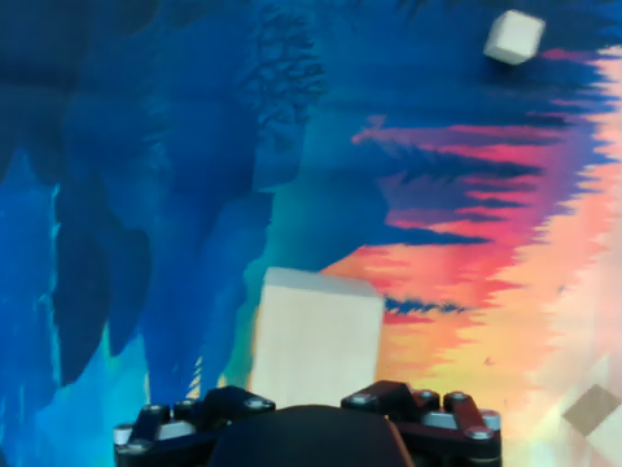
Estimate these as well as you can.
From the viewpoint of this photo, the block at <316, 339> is 30 cm away.
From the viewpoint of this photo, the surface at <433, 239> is 35 cm away.
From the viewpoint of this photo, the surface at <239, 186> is 34 cm away.
